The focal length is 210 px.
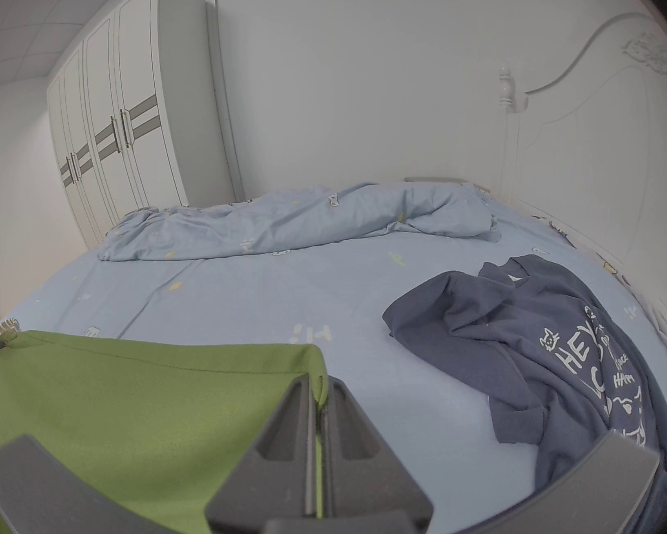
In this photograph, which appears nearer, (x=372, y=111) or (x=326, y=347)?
(x=326, y=347)

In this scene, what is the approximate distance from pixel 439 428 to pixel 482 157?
1.267 m

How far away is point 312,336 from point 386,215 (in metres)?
0.362

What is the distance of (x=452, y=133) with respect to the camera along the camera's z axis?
1102 mm

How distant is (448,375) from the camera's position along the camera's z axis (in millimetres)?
186

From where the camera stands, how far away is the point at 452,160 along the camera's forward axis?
1.184 meters

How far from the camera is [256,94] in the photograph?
1.064m

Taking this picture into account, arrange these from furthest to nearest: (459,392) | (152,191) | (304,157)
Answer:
(304,157)
(152,191)
(459,392)

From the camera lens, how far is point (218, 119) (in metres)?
1.119

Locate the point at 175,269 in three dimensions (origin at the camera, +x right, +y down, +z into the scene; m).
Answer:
(-0.363, 0.005, 0.408)

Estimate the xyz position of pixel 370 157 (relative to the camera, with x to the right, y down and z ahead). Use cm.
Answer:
(23.6, -68.1, 123.6)

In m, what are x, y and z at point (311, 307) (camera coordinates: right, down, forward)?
(-0.030, 0.056, 0.288)

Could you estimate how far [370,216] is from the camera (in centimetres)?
48.7

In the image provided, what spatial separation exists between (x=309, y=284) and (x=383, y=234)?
25.2 centimetres

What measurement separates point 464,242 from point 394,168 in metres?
0.996

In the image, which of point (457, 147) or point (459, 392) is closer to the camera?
point (459, 392)

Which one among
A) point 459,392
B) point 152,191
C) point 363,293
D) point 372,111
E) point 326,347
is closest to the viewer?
point 459,392

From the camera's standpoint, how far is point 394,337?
235 mm

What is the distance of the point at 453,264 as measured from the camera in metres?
0.364

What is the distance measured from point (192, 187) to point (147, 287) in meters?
0.873

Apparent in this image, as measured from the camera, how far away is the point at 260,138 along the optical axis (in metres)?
1.214

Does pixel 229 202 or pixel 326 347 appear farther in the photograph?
pixel 229 202

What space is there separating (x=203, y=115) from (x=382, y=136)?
1105 millimetres
